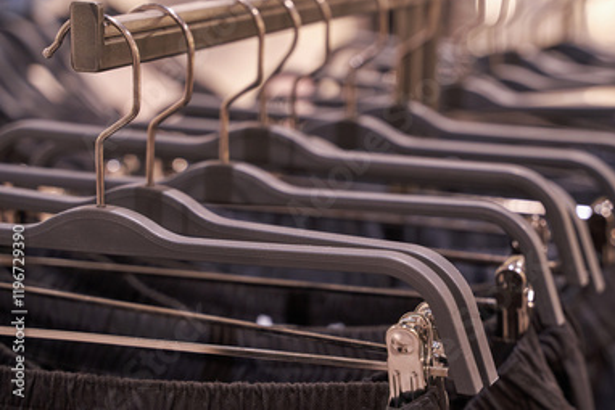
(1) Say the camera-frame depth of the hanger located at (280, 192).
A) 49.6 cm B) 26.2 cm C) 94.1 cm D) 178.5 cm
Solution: C)
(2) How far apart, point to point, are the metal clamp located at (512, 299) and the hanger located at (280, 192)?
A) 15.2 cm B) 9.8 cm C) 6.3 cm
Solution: A)
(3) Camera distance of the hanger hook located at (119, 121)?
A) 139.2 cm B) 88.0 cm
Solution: B)
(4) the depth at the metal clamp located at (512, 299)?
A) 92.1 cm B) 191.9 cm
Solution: A)
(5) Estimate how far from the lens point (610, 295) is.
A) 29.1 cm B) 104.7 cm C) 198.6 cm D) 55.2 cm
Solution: B)
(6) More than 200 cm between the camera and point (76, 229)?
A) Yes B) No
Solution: B)
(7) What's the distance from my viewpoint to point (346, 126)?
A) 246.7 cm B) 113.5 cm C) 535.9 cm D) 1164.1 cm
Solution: B)
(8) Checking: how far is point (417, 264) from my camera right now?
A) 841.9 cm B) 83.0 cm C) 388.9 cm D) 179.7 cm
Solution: B)
